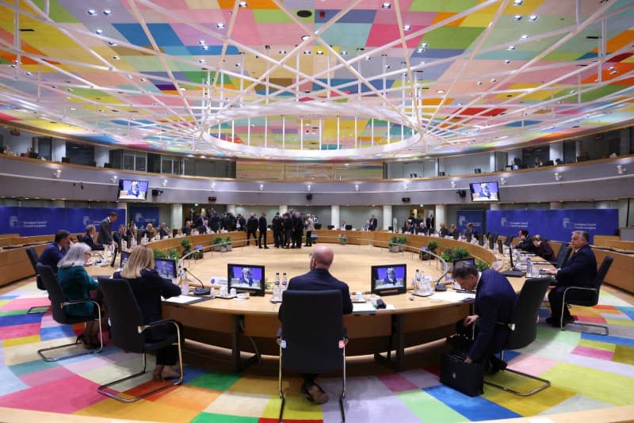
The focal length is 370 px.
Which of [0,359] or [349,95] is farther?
[349,95]

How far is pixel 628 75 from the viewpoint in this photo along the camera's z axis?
792cm

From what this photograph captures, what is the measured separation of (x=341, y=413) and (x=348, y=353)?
1217mm

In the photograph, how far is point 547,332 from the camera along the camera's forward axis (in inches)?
218

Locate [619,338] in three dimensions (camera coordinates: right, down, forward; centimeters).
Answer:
(425, 179, 523)

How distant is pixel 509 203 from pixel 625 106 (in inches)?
329

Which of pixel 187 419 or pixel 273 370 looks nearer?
pixel 187 419

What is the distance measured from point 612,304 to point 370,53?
671 cm

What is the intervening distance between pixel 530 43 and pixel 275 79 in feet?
21.4

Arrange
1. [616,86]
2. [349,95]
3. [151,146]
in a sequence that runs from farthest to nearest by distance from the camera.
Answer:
[151,146] → [616,86] → [349,95]

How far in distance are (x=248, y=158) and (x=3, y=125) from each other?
11.9 m

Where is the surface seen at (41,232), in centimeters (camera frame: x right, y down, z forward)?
(-1082, 82, 1462)

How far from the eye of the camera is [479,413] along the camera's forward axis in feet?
10.6

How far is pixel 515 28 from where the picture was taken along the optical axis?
24.3 feet

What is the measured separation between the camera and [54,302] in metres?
4.48

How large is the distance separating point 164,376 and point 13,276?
7.61m

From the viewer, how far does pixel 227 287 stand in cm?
486

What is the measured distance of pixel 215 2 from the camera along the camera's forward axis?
641 cm

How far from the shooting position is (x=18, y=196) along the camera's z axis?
14.0m

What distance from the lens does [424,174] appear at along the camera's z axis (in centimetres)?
2334

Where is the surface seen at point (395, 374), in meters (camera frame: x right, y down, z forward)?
(0.87, 1.80, 4.11)

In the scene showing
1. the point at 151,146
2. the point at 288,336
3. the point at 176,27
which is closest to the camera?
the point at 288,336

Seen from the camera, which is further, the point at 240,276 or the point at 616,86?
the point at 616,86
